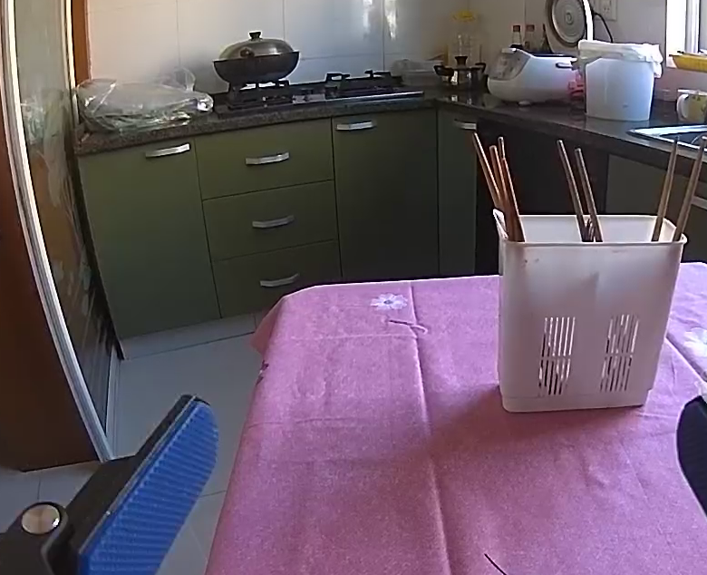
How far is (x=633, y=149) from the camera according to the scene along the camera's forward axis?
1078 millimetres

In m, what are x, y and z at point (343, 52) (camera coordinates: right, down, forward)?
(-0.065, -1.013, 2.275)

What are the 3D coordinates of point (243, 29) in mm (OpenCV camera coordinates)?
(-486, -1043, 2101)

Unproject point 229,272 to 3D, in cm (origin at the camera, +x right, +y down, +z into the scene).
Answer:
(-43.9, -4.9, 194.4)

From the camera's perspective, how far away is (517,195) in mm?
1574

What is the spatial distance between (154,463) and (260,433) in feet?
1.245

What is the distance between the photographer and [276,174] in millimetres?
1851

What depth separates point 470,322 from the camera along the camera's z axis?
1.976 feet

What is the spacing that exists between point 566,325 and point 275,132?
1.545 m

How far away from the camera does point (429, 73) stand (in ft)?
7.283

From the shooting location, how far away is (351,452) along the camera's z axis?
0.430 meters

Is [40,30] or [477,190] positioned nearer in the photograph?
[40,30]

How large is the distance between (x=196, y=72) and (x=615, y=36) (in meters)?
1.633

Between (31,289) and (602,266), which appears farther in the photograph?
(31,289)

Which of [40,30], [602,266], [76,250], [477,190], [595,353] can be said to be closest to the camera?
[602,266]

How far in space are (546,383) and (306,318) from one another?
29.8cm

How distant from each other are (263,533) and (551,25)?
6.171 feet

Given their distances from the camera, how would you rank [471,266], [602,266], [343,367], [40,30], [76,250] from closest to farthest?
[602,266] → [343,367] → [40,30] → [76,250] → [471,266]

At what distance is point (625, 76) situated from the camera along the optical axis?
129.0cm

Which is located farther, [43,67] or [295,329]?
[43,67]

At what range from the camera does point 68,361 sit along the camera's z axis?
125.5 cm

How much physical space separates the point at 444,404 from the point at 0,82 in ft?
3.662

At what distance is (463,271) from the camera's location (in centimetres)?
203.7
